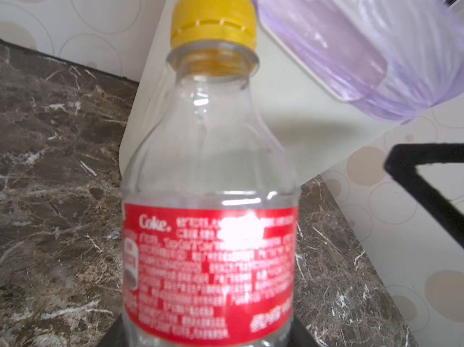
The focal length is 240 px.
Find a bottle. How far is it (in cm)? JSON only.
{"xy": [212, 188], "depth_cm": 5.9}
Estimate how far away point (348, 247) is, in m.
0.572
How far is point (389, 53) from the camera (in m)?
0.135
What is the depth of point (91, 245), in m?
0.266
